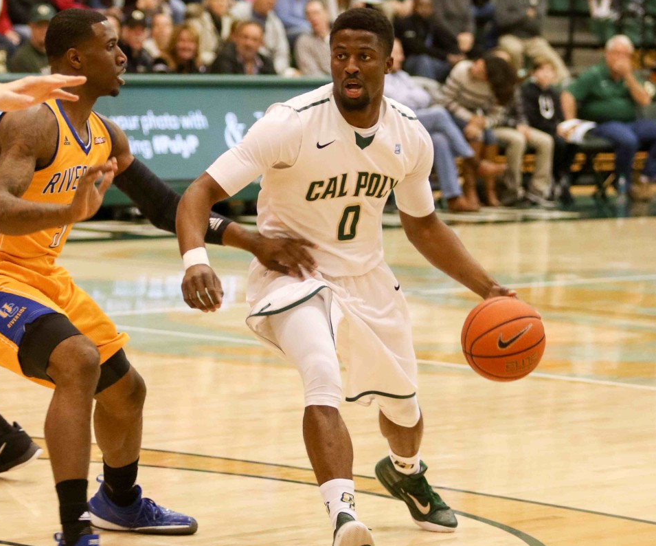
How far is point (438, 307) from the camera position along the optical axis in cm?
992

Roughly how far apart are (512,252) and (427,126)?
3498 mm

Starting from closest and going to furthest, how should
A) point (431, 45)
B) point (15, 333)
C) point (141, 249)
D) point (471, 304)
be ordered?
point (15, 333) < point (471, 304) < point (141, 249) < point (431, 45)

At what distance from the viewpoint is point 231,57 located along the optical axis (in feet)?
50.4

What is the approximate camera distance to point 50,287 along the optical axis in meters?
4.67

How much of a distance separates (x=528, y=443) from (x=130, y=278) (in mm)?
5622

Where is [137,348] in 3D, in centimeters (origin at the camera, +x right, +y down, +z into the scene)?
(-117, 46, 825)

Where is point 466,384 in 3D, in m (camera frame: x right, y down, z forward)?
(0.76, 0.61, 7.40)

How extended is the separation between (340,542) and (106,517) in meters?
1.24

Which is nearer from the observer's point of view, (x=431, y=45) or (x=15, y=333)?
(x=15, y=333)

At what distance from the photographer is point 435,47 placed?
1819 cm

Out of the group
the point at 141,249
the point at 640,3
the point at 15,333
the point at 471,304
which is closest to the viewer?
the point at 15,333

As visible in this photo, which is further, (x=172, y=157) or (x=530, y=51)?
(x=530, y=51)

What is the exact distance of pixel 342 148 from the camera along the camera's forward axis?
15.4 ft

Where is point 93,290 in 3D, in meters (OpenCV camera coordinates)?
(-1.80, 0.13, 10.33)

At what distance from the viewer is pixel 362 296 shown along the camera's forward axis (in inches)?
188

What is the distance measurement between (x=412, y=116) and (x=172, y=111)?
9687mm

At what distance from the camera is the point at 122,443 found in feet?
15.7

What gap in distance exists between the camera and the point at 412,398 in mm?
4825

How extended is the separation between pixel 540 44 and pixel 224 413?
47.0 ft

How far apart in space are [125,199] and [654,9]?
12.3m

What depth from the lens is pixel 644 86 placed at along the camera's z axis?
19.1m

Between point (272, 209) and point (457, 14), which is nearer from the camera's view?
point (272, 209)
